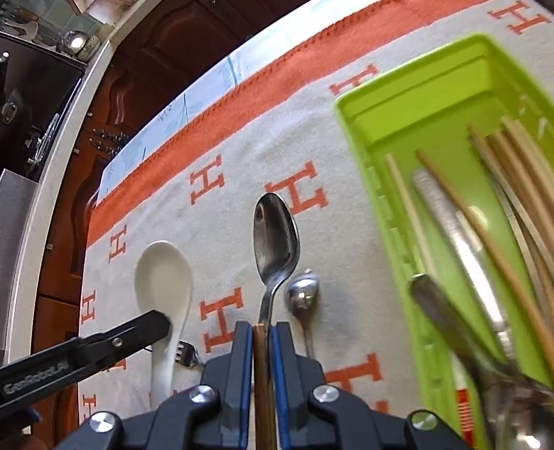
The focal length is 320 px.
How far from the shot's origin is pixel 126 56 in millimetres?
855

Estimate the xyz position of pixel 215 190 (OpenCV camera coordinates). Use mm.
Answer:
(-59, -34, 305)

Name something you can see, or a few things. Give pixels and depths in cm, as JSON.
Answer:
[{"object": "wooden-handled metal spoon", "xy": [274, 244], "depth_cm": 14.2}, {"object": "green utensil tray", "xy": [369, 122], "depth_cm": 20.2}]

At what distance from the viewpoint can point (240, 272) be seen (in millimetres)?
249

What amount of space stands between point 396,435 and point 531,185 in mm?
156

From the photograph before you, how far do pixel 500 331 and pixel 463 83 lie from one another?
156 mm

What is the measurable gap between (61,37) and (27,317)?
104.4cm

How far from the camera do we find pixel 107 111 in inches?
28.45

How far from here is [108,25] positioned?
0.884 meters

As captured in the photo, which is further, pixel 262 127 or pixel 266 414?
pixel 262 127

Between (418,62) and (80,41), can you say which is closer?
(418,62)

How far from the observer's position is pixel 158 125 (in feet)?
1.543

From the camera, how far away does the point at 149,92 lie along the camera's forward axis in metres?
0.907

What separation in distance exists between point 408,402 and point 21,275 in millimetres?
553

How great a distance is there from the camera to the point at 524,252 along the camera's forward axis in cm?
13.2

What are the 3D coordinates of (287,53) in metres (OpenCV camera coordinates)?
(0.013, -0.194, 0.326)

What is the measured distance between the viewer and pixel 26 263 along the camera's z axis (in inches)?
16.33

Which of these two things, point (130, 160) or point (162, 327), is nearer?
point (162, 327)
